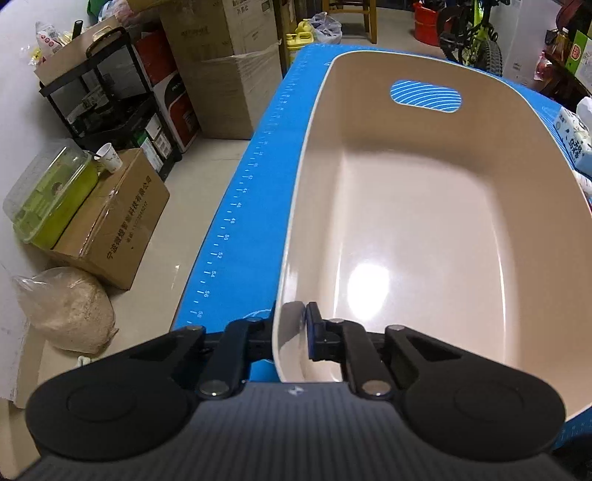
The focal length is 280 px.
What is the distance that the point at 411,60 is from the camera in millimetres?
222

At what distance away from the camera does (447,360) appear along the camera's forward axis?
0.064 m

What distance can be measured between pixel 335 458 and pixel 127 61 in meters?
1.070

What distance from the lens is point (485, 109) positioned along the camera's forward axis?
22.8 centimetres

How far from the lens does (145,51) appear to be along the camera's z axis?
0.664 metres

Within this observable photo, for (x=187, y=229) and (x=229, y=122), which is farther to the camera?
(x=229, y=122)

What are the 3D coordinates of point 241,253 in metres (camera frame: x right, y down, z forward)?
(-0.053, 0.011, 0.260)

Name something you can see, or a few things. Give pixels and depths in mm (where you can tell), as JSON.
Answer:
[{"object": "blue mat", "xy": [255, 207], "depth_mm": 287}, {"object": "beige bin", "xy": [426, 207], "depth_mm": 268}, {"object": "oval handle cutout", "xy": [426, 95]}]

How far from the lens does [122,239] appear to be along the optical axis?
72.3cm

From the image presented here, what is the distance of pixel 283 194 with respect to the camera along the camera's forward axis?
292 millimetres

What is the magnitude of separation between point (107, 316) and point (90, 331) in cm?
8.0

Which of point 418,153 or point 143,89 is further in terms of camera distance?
point 143,89

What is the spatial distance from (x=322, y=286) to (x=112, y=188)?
29.67 inches

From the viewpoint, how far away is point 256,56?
832mm

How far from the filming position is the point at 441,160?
29.8cm

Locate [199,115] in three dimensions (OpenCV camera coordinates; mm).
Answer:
(-401, -518, 999)

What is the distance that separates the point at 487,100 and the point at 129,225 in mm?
906

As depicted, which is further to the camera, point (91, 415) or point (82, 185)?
point (82, 185)
